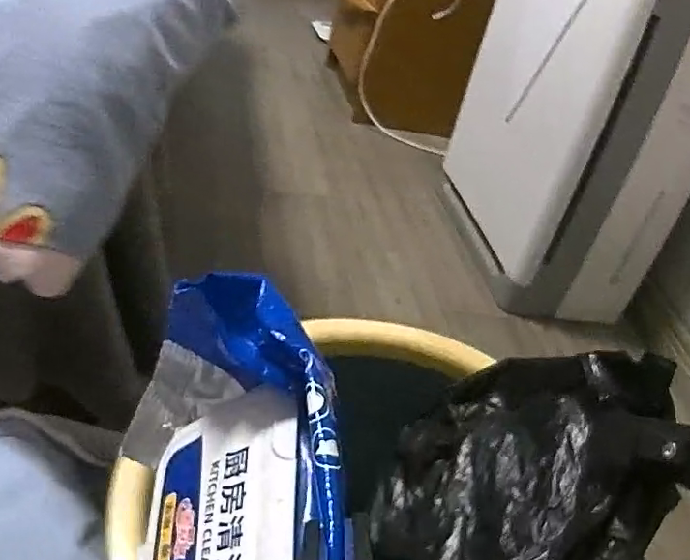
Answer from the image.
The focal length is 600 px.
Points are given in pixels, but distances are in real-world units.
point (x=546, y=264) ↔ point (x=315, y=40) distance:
142.7 cm
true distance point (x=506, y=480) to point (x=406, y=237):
79.3 cm
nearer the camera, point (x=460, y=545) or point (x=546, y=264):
point (x=460, y=545)
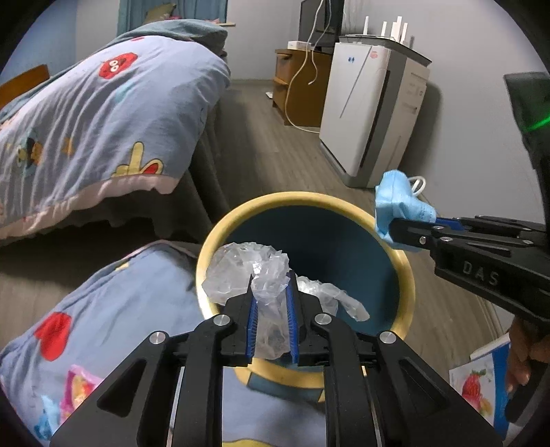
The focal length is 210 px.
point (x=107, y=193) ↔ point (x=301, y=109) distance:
120.4 cm
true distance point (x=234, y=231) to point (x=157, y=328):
15.6 cm
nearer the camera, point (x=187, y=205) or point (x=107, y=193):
point (x=107, y=193)
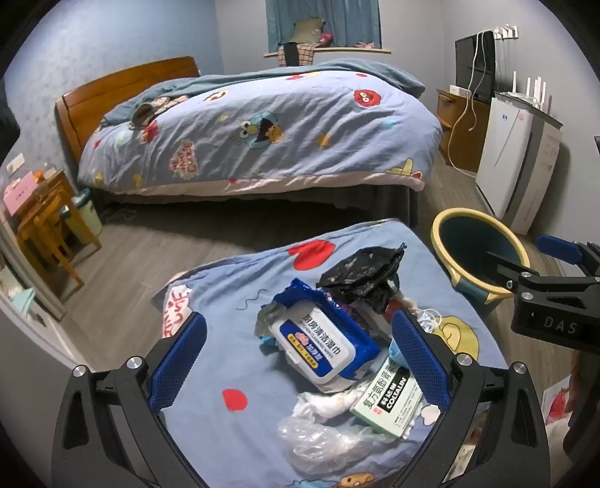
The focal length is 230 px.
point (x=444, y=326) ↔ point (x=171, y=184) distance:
99.3 cm
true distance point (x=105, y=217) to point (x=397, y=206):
175.3 cm
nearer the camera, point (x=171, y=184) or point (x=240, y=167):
point (x=240, y=167)
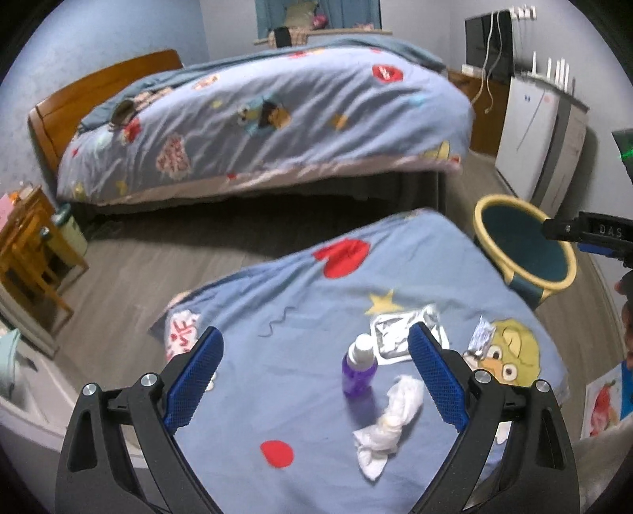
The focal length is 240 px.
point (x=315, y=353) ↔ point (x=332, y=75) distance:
57.3 cm
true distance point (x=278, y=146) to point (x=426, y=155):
35.0 cm
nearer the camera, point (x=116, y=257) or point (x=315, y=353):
point (x=315, y=353)
